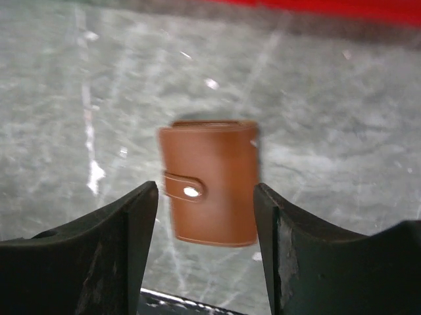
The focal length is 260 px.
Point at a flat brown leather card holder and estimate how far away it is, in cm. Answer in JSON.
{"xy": [210, 187], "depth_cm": 20.8}
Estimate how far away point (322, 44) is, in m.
0.178
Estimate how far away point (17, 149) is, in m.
0.272
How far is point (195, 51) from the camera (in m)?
0.200
